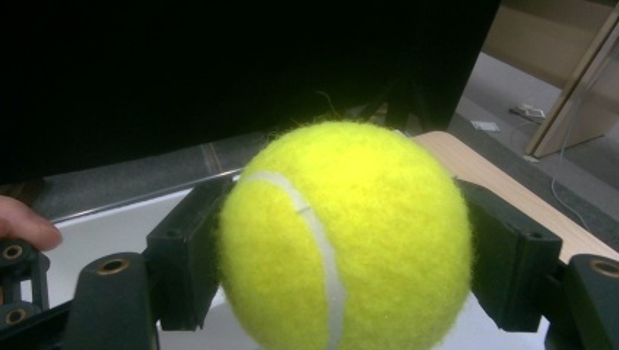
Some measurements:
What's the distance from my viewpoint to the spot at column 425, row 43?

It's 1289mm away.

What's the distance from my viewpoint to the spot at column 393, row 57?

It's 1393mm away.

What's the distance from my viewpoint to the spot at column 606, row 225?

It's 1240mm away.

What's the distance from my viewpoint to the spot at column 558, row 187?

It's 1391mm away.

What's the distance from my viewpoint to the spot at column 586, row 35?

It's 1233mm away.

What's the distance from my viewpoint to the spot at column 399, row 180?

It's 71mm away.

